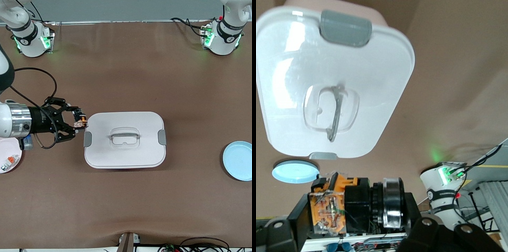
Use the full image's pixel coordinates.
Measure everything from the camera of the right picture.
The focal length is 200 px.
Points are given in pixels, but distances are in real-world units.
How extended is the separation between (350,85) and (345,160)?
0.548 meters

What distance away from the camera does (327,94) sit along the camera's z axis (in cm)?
33.5

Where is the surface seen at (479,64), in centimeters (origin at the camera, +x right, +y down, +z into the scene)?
(25.2, -16.0, 53.9)

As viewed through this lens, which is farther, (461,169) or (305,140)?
(461,169)

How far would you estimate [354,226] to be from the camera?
138 mm

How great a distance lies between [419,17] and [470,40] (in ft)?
0.474

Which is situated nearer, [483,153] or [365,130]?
[365,130]

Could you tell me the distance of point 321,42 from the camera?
0.859ft

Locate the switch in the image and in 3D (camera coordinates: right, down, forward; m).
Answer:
(328, 207), at (-0.037, 0.056, 0.136)

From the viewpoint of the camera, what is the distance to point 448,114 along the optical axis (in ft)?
2.262

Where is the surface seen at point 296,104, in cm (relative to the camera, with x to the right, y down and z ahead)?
(-14.7, -3.7, 34.1)

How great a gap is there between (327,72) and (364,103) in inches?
3.64

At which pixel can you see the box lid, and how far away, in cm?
[333,84], 32.0 cm

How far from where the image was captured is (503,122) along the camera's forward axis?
30.88 inches

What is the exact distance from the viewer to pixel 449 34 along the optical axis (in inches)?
18.02

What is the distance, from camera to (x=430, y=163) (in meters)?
0.974

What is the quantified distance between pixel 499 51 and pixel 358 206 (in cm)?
54.6

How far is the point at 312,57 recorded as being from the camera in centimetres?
27.7

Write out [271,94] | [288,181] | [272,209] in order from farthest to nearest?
[272,209], [288,181], [271,94]
